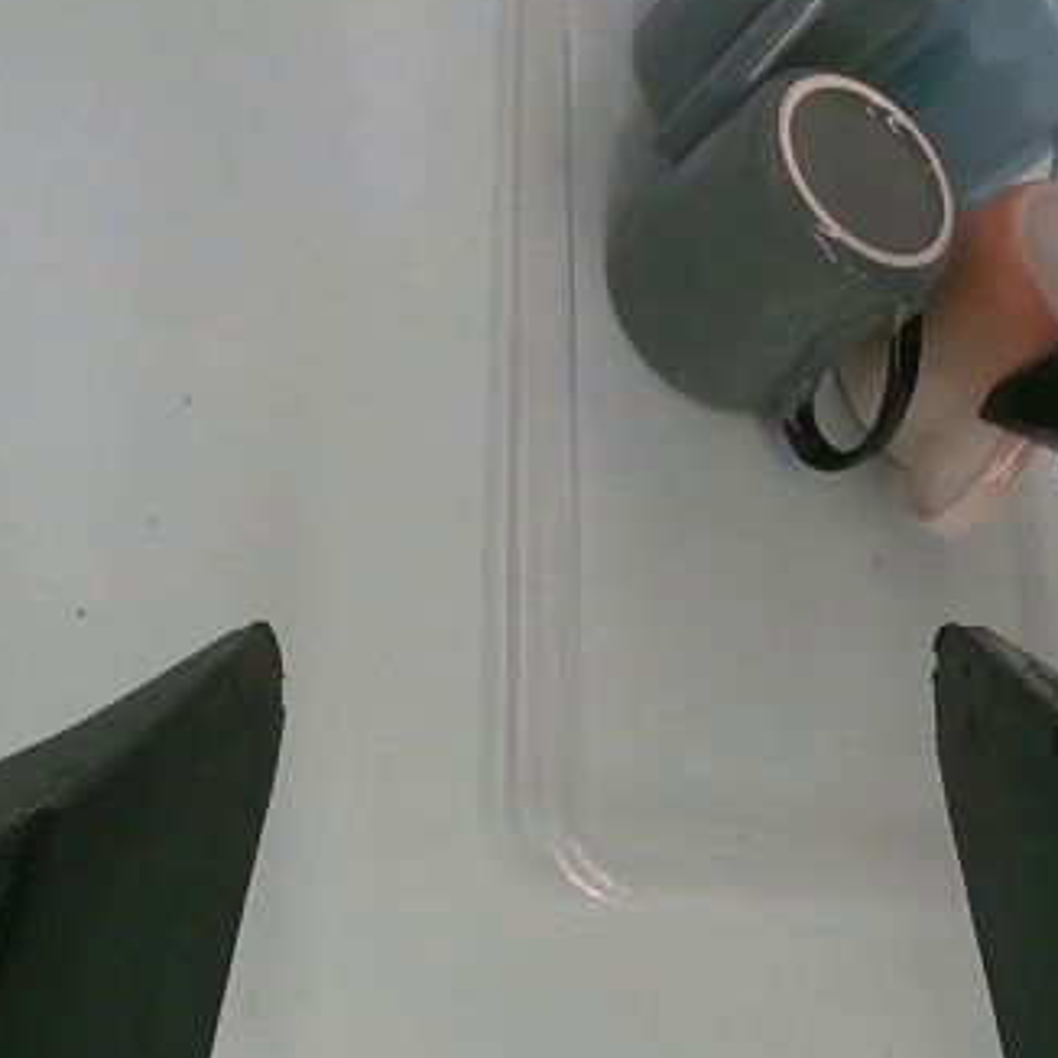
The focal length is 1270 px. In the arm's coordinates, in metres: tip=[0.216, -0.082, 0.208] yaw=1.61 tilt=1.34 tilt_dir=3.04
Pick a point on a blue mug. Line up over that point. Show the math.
Blue mug: pixel (1010, 43)
Where the gripper would land: (195, 868)
Error right in the image ≈ 0.238 m
Error up in the image ≈ 0.299 m
Image right, in the arm's axes = (cos(yaw), sin(yaw)) = (cos(1.61), sin(1.61)) = (-0.039, 0.999)
Image up, in the arm's axes = (-sin(yaw), cos(yaw)) = (-0.999, -0.039)
Move = error right · image right + error up · image up = 0.238 · (-0.039, 0.999) + 0.299 · (-0.999, -0.039) = (-0.308, 0.226) m
Target = tip + move = (0.216, -0.082) + (-0.308, 0.226) = (-0.092, 0.144) m
Distance to move = √((-0.308)² + 0.226²) = 0.382 m
Lined up to begin with (within 0.02 m)? 0.382 ≥ 0.02, so no
